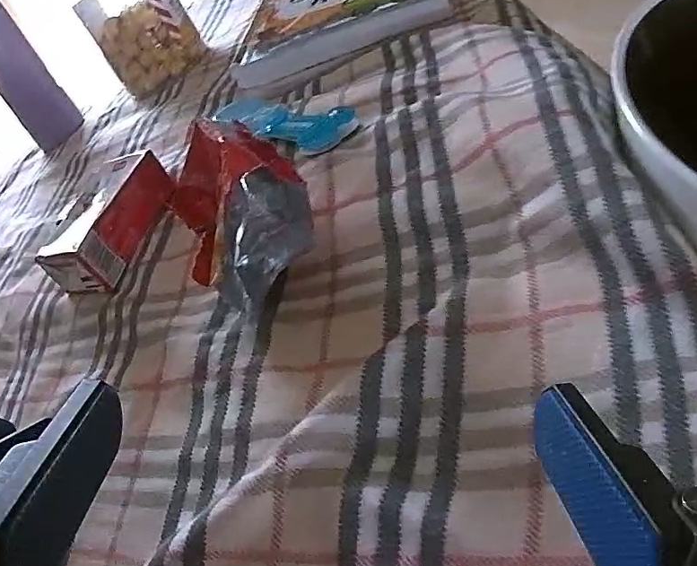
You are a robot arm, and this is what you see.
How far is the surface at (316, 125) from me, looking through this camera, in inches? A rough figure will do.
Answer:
around 11 inches
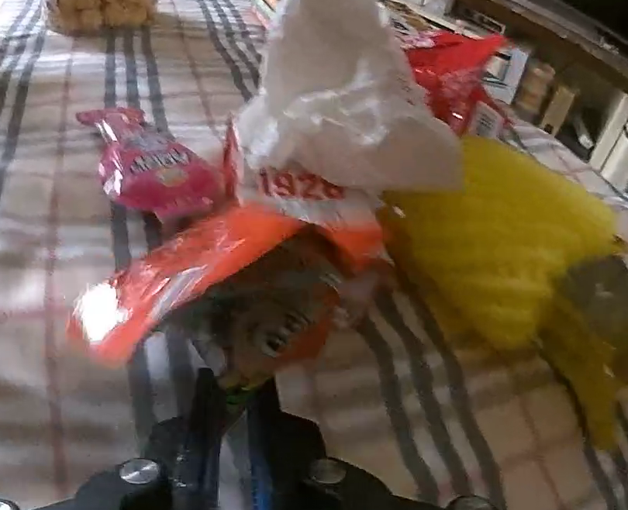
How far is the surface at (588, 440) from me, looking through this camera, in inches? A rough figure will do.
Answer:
around 6 inches
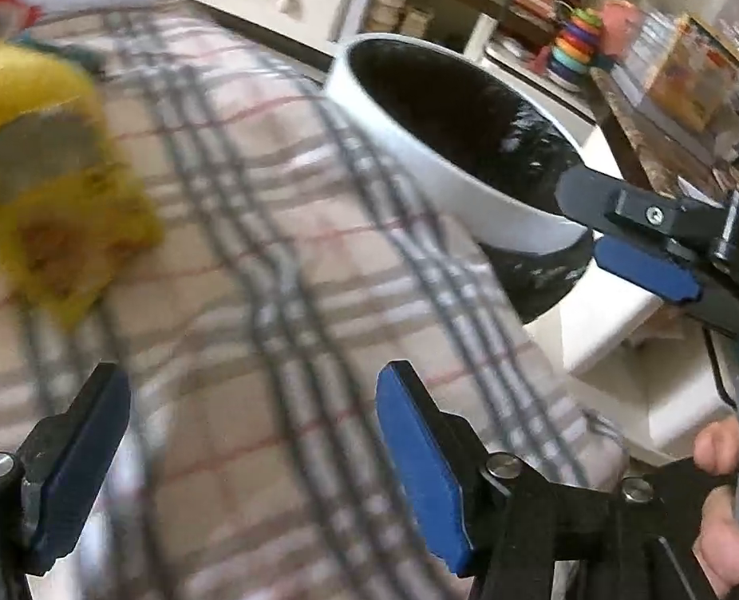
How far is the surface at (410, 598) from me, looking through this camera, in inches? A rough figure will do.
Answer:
around 5 inches
